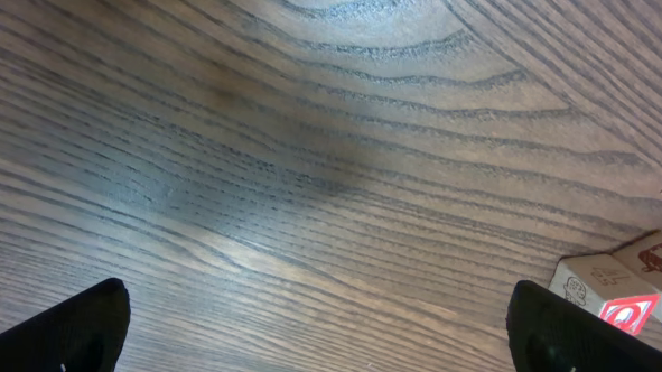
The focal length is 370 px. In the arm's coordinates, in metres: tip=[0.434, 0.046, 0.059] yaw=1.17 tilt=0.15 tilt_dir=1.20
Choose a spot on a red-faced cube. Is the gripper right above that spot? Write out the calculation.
Red-faced cube: at (594, 281)
Spot straight below the gripper: (287, 182)
Offset right in the image ~ 0.153 m
Offset up in the image ~ -0.058 m
Image right, in the arm's axes = (cos(yaw), sin(yaw)) = (cos(1.17), sin(1.17)) = (0.390, 0.921)
Image up, in the arm's axes = (-sin(yaw), cos(yaw)) = (-0.921, 0.390)
Move = offset right * image right + offset up * image up = 0.153 * (0.390, 0.921) + (-0.058) * (-0.921, 0.390) = (0.113, 0.118) m
Goal = tip + move = (0.434, 0.046) + (0.113, 0.118) = (0.547, 0.164) m
Length of the move = sqrt(0.113**2 + 0.118**2) = 0.163 m
Lined up (within 0.02 m)? 0.163 >= 0.02, so no
